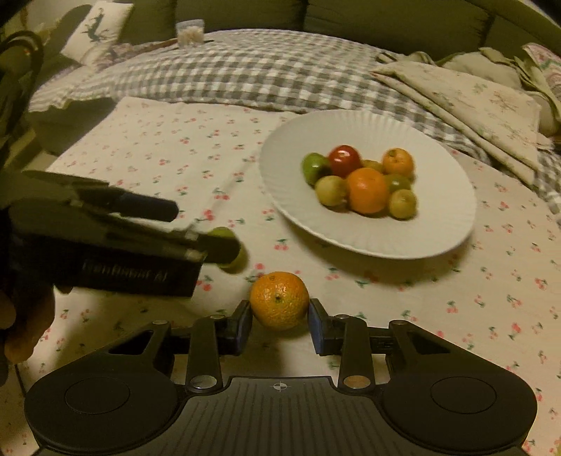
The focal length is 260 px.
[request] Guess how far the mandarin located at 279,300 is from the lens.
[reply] 0.133 m
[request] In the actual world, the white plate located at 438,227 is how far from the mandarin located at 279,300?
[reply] 0.155 m
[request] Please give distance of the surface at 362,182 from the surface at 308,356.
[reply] 0.145 m
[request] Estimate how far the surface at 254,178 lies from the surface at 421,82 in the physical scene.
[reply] 0.295 m
